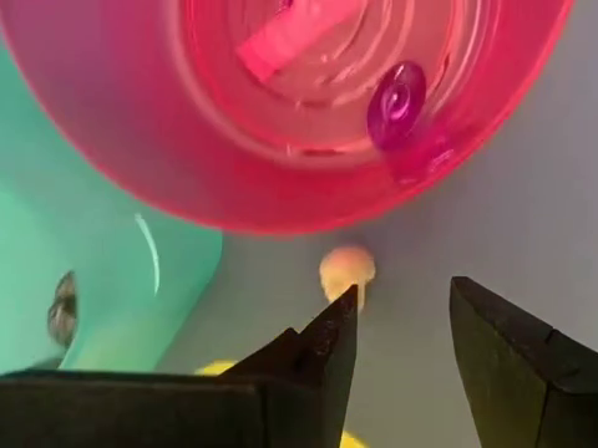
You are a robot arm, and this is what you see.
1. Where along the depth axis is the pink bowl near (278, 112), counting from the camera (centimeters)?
12.2 centimeters
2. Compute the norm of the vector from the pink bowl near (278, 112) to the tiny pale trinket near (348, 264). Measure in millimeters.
51 millimeters
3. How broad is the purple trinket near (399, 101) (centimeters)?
1.4 centimeters
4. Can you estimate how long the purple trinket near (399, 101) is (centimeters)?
2.5 centimeters
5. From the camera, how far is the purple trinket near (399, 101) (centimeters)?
11.6 centimeters
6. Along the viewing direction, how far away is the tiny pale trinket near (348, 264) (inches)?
4.9 inches
